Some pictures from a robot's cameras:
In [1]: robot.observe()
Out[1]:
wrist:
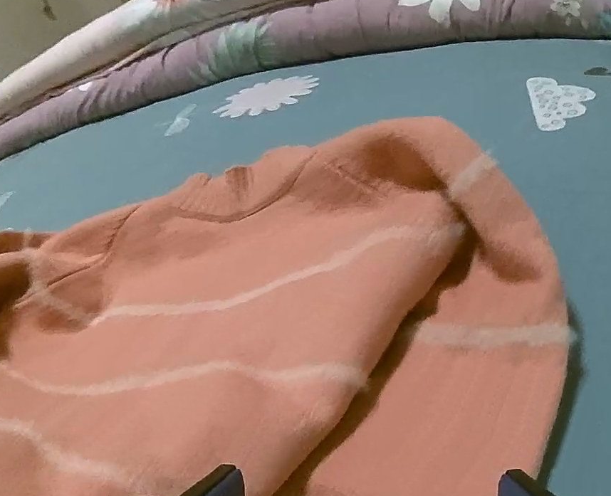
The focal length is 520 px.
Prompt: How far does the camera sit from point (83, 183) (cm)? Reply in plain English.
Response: That's 70.0 centimetres.

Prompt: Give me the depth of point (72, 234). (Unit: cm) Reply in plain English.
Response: Somewhere near 44.1 centimetres.

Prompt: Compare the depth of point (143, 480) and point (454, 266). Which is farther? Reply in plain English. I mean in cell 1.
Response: Farther: point (454, 266)

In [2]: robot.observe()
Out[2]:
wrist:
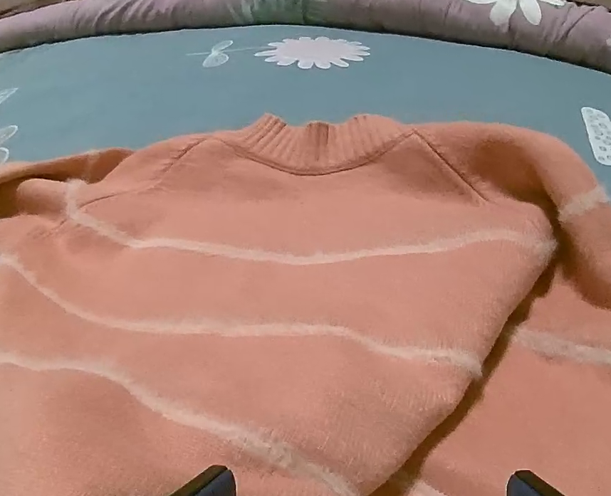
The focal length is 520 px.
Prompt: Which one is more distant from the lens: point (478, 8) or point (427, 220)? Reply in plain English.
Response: Farther: point (478, 8)

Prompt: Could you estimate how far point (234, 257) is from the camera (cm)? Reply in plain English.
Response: Looks like 35.3 centimetres.

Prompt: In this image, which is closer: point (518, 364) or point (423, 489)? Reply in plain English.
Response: Point (423, 489) is nearer.

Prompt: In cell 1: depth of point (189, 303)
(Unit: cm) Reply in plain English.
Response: Roughly 37.1 centimetres from the viewpoint.

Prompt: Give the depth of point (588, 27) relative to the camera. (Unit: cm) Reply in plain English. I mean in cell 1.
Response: Roughly 61.8 centimetres from the viewpoint.

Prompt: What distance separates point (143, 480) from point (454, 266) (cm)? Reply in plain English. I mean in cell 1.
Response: That's roughly 20.4 centimetres.

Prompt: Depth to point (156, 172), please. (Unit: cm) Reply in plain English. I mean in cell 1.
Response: Looks like 62.5 centimetres.

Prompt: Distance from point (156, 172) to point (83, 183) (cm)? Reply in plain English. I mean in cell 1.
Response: About 14.9 centimetres.

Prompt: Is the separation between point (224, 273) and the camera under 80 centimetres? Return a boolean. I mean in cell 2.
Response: true

